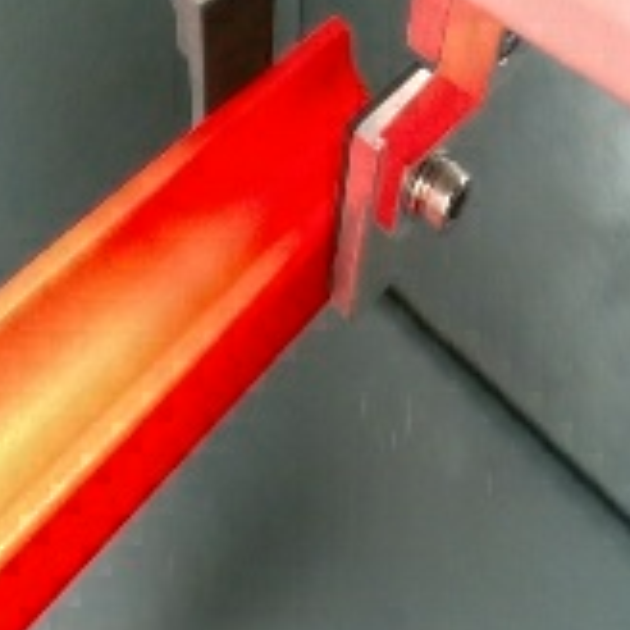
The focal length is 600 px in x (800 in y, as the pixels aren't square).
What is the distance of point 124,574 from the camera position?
28.6cm

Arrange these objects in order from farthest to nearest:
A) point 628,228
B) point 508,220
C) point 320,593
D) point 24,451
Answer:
point 508,220
point 628,228
point 320,593
point 24,451

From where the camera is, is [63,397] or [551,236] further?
[551,236]

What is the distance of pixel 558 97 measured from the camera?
0.324m

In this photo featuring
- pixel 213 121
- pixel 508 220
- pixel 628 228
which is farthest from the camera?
pixel 508 220

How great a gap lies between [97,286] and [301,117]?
0.201 feet

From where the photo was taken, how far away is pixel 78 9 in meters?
0.302

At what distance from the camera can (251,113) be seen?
0.137 metres

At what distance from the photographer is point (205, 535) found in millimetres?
298

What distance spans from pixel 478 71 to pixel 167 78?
25.6cm

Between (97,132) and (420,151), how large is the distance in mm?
245

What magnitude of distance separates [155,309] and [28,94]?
0.223 m

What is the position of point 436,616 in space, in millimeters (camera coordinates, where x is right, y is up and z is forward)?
(57, -108, 291)

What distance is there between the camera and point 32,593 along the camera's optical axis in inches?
3.97

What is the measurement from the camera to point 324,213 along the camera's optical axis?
0.128 m

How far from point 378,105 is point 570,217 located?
0.237 metres

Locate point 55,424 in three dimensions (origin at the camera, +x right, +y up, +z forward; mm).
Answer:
(-47, -15, 104)

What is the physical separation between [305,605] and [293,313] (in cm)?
18.9

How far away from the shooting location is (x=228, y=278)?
12.6cm

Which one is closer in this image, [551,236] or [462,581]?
[462,581]

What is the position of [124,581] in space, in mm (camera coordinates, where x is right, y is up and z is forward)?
(-93, -98, 284)

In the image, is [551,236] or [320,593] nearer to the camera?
[320,593]

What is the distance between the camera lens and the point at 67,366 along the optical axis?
0.107m
